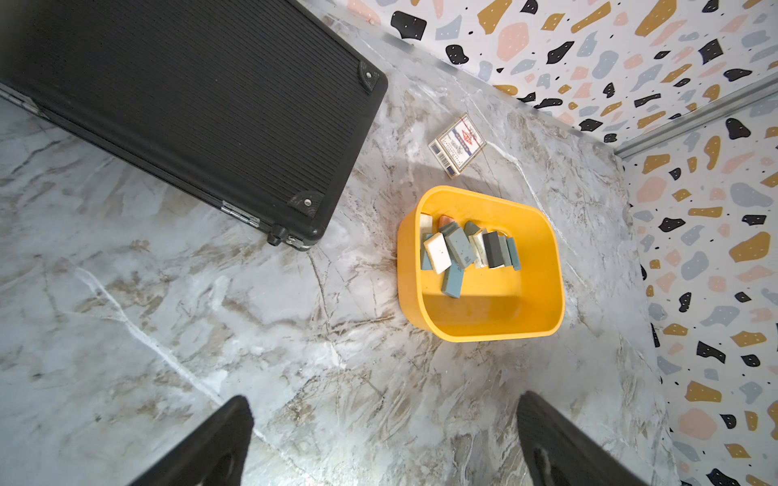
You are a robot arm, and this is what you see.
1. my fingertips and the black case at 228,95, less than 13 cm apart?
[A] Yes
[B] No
[B]
